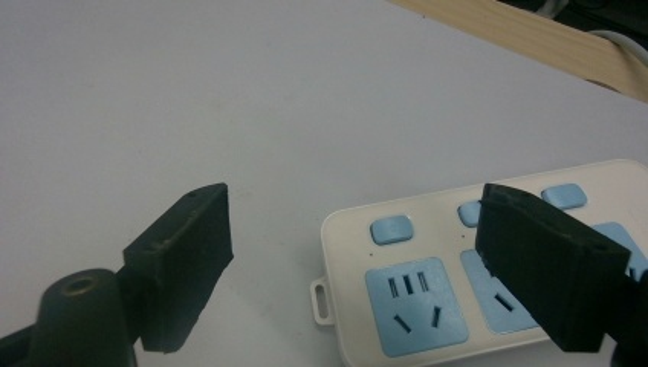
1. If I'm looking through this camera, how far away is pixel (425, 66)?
9.9 in, roughly.
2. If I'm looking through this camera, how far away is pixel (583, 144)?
8.2 in, roughly.
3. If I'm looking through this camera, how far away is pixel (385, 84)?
9.5 in, roughly.
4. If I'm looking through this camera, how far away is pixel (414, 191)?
7.6 in, roughly.
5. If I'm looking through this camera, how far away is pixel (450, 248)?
5.7 in, roughly.
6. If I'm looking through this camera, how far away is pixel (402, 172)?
7.9 in, roughly.
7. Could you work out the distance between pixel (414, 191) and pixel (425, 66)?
It comes to 4.4 in.
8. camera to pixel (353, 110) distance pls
Close to 9.0 in.
